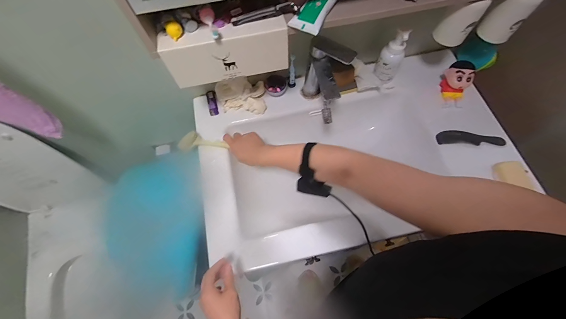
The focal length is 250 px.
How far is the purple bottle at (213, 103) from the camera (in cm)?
73.2
